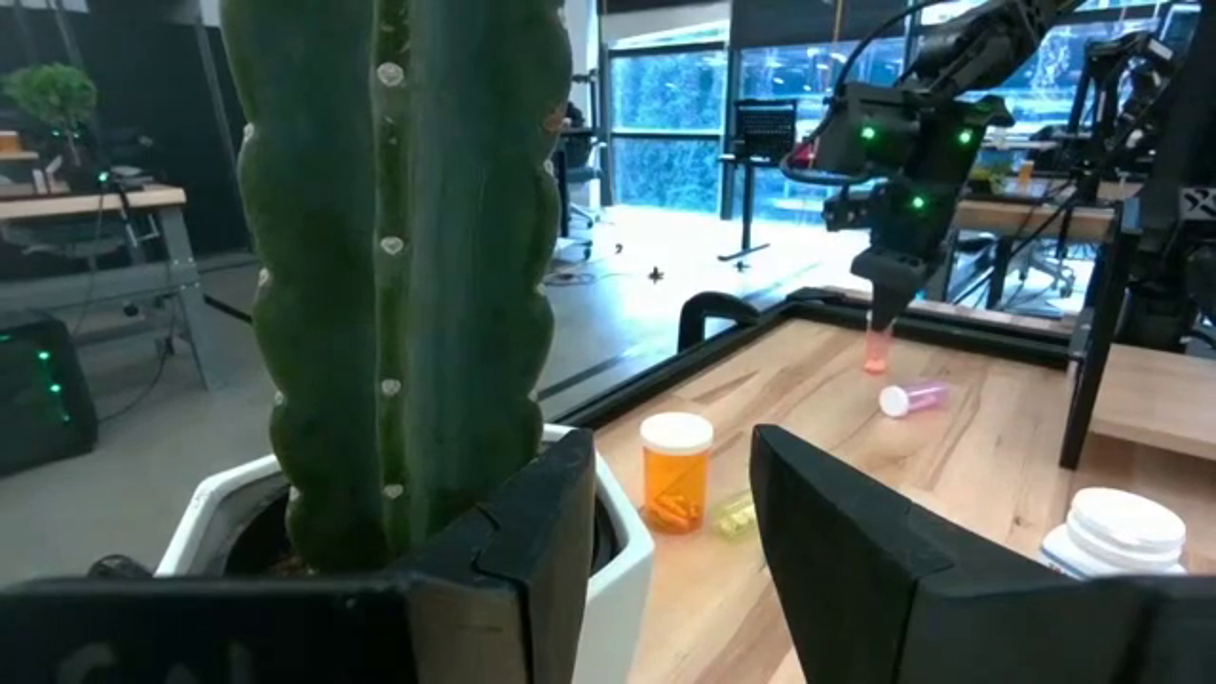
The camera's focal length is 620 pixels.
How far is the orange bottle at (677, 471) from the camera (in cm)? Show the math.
Real size: about 7.6 cm
Endpoints: (677, 413), (677, 532)
Size in the image = 532 - 413 = 119 px
Distance = focal length * real size / size in the image = 620 * 7.6 / 119 = 39.6 cm
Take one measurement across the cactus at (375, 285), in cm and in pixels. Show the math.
Real size: about 6.2 cm
Endpoints: (261, 285), (538, 285)
Size in the image = 538 - 261 = 277 px
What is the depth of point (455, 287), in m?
0.139
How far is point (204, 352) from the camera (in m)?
2.601
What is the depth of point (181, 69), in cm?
346.1
